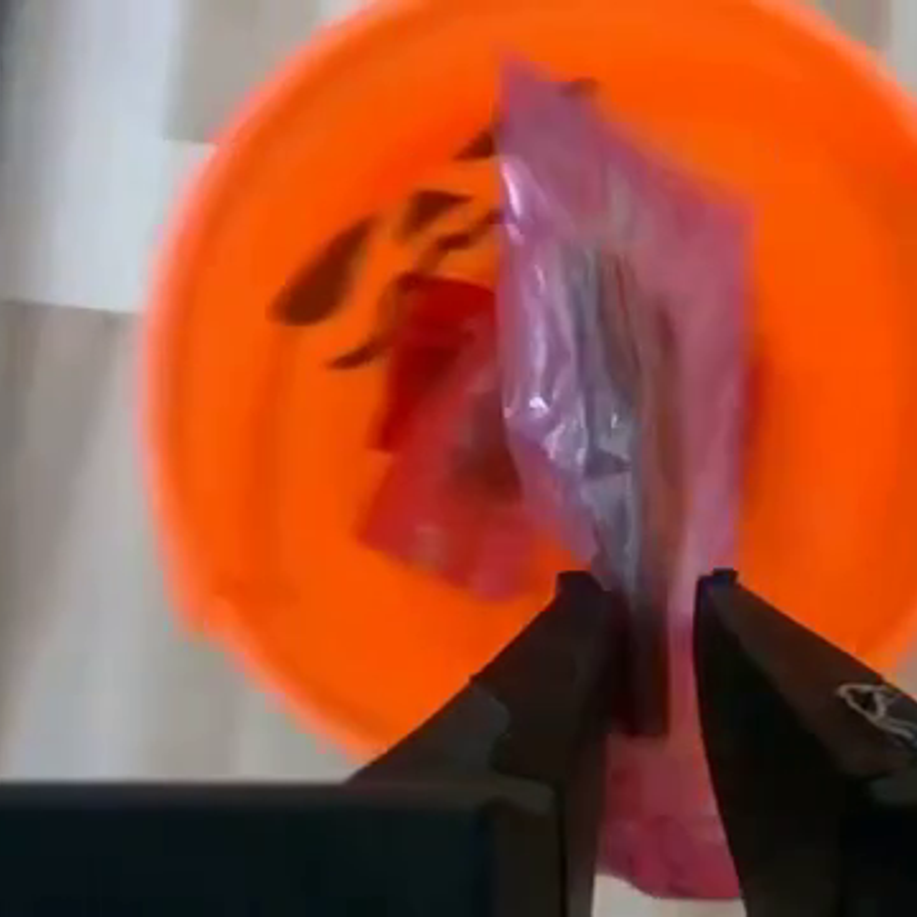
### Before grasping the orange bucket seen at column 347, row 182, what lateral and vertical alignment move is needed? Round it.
2 inches left and 2 inches up should do it.

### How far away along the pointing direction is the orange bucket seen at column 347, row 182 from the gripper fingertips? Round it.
3 inches.

